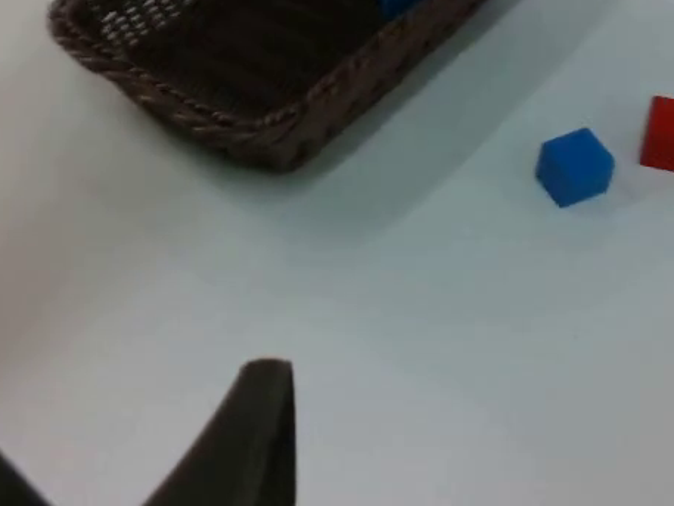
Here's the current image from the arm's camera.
Ranking the small blue block at pixel (574,165) and the wicker basket by distance from the camera, which comes out farther? wicker basket
Before I pick it up, is the small blue block at pixel (574,165) wider than 70 mm? No
In this picture, how far from the camera is the red block at pixel (673,140) in millimeters? 488
